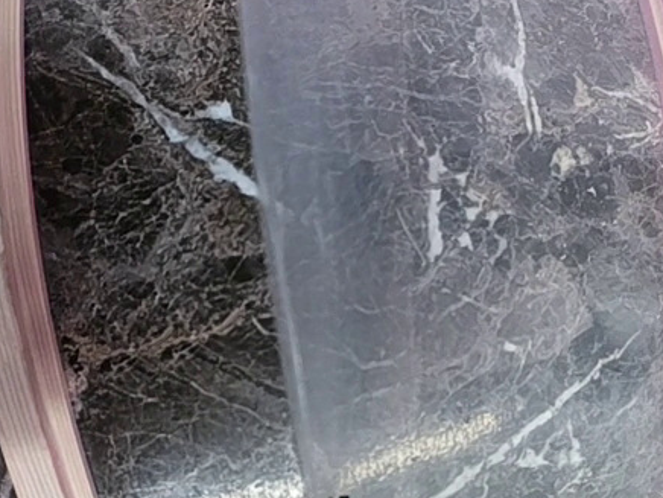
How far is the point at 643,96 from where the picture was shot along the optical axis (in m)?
0.229

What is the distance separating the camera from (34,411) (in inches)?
5.00

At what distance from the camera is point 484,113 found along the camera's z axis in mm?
193

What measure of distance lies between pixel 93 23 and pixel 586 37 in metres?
0.211

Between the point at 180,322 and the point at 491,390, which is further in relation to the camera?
the point at 491,390

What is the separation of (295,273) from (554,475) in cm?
15.6

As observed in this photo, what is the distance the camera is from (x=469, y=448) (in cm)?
19.3

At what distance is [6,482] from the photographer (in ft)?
0.441

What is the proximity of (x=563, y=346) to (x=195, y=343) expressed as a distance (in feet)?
0.501

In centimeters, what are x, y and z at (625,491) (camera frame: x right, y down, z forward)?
(16.0, 13.1, 23.2)

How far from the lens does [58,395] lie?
139mm

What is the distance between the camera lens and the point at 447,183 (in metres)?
0.187

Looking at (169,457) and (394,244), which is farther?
(394,244)

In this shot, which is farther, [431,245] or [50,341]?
[431,245]

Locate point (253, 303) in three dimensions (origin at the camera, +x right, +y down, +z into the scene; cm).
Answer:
(-2.5, 1.7, 16.3)

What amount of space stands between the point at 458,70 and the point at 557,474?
18.2cm

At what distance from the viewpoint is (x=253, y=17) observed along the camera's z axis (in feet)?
0.528

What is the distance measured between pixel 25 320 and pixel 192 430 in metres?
0.063

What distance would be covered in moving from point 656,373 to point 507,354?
111 millimetres

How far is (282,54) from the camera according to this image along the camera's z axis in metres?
0.164

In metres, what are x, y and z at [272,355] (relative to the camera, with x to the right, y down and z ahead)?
(-0.019, 0.034, 0.165)
